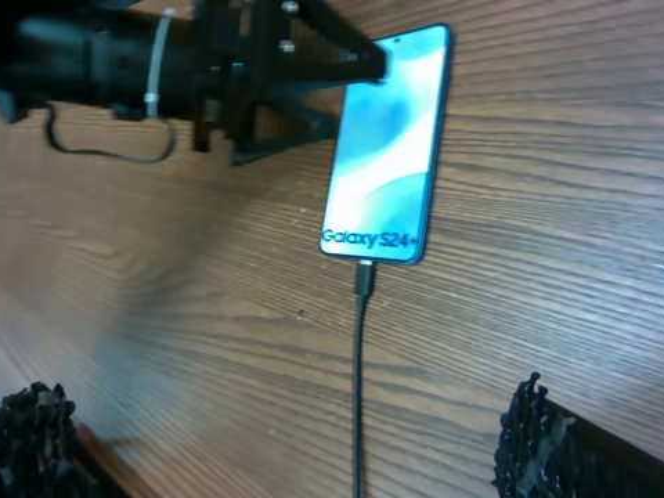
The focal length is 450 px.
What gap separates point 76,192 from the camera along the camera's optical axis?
1.831ft

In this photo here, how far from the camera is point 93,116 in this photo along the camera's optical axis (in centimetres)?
56.9

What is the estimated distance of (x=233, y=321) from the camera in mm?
361

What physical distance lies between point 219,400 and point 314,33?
0.276 m

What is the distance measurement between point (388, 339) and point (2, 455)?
0.236 metres

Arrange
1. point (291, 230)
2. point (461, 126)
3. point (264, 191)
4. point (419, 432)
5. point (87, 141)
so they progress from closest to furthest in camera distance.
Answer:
point (419, 432)
point (461, 126)
point (291, 230)
point (264, 191)
point (87, 141)

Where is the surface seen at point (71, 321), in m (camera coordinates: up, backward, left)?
(-0.087, -0.511, 0.313)

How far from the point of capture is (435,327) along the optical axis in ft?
0.890

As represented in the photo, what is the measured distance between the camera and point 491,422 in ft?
0.806

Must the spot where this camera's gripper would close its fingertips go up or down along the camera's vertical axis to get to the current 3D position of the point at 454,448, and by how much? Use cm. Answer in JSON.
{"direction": "down", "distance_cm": 7.6}

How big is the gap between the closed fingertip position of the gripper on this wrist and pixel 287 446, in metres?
0.242

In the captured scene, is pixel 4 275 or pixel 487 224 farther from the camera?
pixel 4 275

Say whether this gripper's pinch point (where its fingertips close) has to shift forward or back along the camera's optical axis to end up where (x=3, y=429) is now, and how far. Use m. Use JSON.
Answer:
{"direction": "back", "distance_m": 0.024}

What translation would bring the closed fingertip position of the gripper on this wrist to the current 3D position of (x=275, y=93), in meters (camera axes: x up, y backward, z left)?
(0.112, -0.126, 0.019)

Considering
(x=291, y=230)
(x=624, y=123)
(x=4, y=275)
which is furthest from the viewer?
(x=4, y=275)

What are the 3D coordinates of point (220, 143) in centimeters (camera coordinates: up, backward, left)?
(9.9, -41.1, 10.4)

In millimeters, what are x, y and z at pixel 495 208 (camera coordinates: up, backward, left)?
(23, -265, -93)

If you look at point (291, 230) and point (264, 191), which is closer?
point (291, 230)

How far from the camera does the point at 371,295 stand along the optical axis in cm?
29.7

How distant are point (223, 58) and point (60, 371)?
0.462 meters

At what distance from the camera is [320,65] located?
0.224 m

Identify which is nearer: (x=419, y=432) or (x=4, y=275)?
(x=419, y=432)

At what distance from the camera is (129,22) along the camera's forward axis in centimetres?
22.2

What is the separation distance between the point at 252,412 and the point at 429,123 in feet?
0.786

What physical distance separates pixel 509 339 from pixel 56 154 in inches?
25.57

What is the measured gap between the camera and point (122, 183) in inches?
19.64
